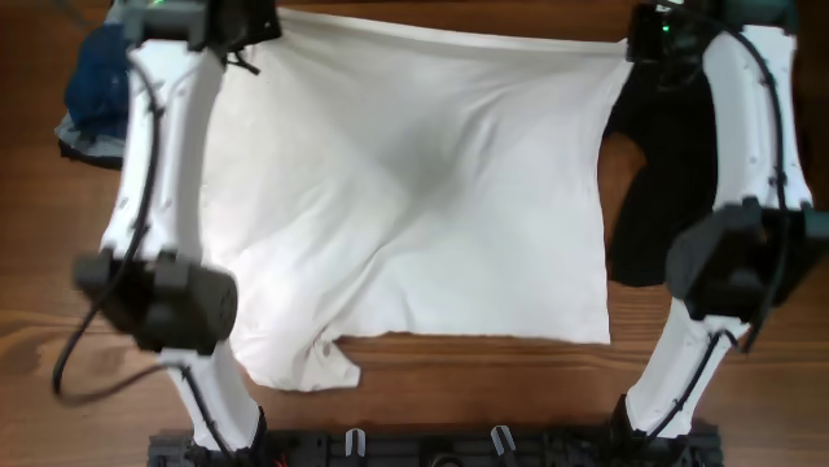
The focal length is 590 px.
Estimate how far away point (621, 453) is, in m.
0.706
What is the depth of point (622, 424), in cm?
70.8
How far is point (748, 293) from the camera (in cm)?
53.4
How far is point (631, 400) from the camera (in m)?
0.692
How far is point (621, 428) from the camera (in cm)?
70.5
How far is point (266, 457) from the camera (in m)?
0.704
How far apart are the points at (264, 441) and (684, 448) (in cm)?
48.6
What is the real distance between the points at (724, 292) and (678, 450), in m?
0.244
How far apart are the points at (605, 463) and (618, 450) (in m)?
0.034
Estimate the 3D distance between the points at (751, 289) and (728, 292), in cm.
2.0
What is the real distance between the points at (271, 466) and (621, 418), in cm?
43.2
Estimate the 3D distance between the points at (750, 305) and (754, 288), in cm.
2.3
